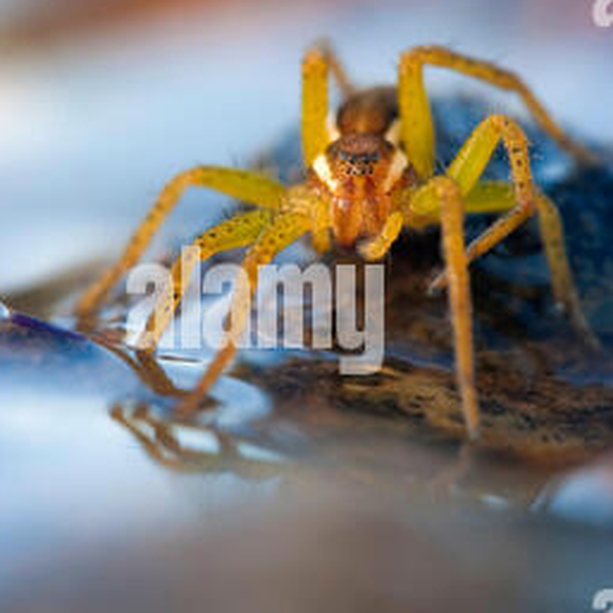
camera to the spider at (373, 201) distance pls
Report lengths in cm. 10.2 cm
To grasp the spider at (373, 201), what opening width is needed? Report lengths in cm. 3.3 cm
